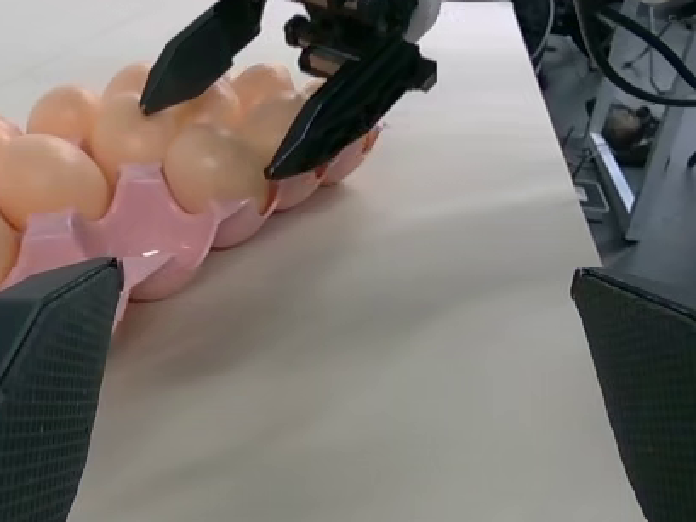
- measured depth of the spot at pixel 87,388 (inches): 3.4
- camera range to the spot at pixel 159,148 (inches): 10.3
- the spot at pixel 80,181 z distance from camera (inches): 9.2
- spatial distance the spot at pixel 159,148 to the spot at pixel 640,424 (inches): 8.6
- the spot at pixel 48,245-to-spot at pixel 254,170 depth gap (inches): 2.2
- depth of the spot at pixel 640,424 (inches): 3.4
